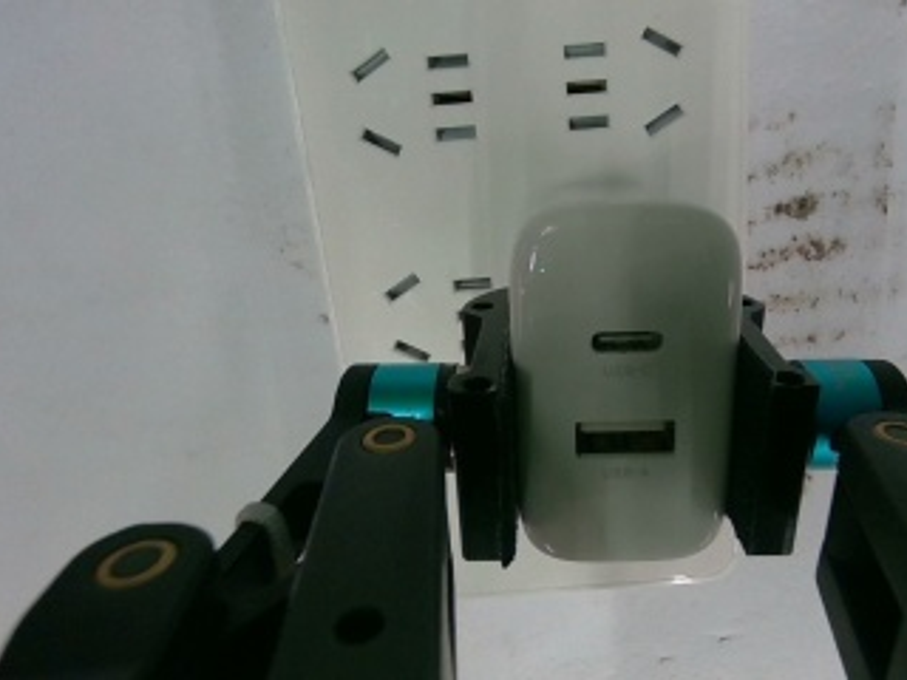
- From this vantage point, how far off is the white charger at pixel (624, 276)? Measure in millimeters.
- Roughly 84 mm.
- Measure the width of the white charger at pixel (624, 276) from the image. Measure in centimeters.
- Just about 3.1 cm.
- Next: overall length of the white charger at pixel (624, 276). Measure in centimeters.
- It comes to about 5.2 cm.
